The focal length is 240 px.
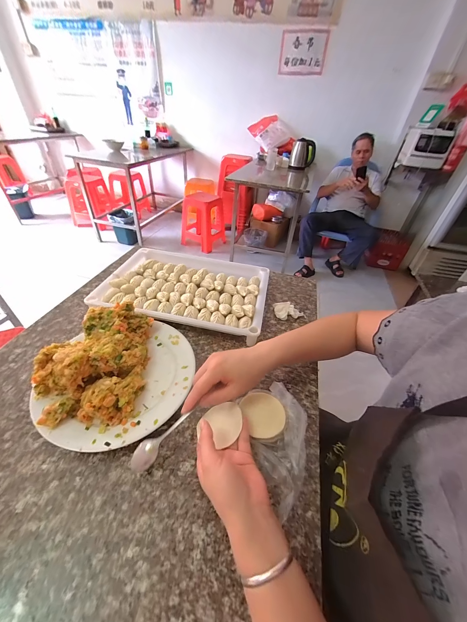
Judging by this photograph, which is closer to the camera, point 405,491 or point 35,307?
point 405,491

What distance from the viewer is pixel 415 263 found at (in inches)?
84.76

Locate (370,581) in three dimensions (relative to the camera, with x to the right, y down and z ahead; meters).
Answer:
(0.138, 0.273, 0.238)

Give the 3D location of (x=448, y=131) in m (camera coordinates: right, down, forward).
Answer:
(1.576, -1.320, 1.737)

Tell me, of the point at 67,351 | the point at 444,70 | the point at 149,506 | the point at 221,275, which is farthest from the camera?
the point at 444,70

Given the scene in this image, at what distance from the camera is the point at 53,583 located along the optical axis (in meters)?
0.245

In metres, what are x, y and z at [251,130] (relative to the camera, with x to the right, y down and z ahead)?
(0.164, -1.668, 2.177)

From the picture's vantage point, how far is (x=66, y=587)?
243 millimetres

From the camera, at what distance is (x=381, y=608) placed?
220mm

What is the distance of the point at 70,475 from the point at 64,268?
2.589 metres

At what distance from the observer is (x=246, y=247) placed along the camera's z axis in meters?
1.973

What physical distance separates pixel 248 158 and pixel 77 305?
2.326m

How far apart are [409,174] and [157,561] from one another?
281.2 centimetres

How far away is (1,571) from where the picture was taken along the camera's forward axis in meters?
0.246

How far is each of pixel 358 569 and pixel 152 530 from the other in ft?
0.767

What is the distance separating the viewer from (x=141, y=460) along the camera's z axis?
32.2 centimetres

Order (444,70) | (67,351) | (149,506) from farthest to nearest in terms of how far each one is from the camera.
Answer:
(444,70) → (67,351) → (149,506)

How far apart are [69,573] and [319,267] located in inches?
88.25

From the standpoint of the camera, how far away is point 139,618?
0.233m

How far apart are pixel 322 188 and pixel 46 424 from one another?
2.581 metres

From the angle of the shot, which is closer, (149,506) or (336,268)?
(149,506)

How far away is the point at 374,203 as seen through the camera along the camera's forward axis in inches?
82.83
